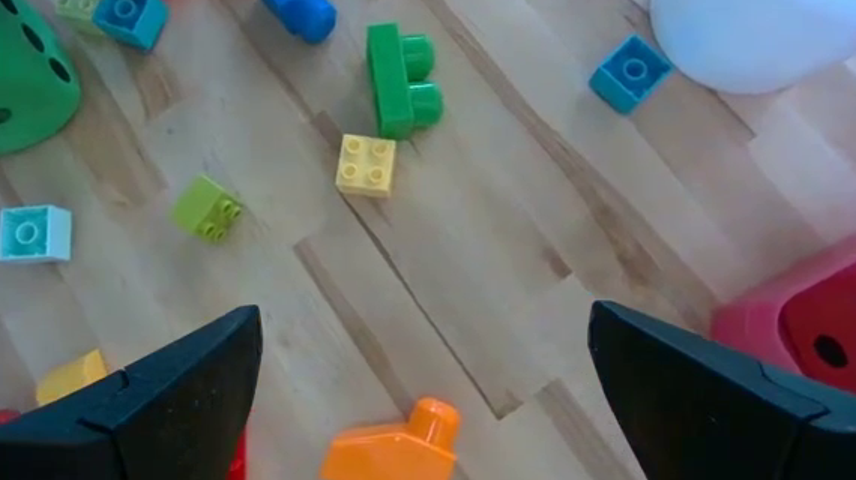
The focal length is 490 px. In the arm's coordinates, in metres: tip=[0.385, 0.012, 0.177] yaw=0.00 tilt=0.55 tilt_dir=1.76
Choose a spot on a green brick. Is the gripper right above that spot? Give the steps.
Green brick: at (409, 99)
Spot straight below the gripper: (448, 337)
Gap right in the image ≈ -0.021 m
Gap up in the image ≈ 0.135 m
Image right, in the arm's axes = (cos(yaw), sin(yaw)) = (cos(0.00), sin(0.00)) = (1.000, 0.000)
Image up, in the arm's axes = (-sin(yaw), cos(yaw)) = (0.000, 1.000)
Move = gap right × image right + gap up × image up = -0.021 × (1.000, 0.000) + 0.135 × (0.000, 1.000) = (-0.021, 0.135) m
Goal = tip + move = (0.385, 0.012) + (-0.021, 0.135) = (0.364, 0.147) m
Length of the move = √((-0.021)² + 0.135²) = 0.137 m
Lined up (within 0.02 m)? 0.137 ≥ 0.02, so no
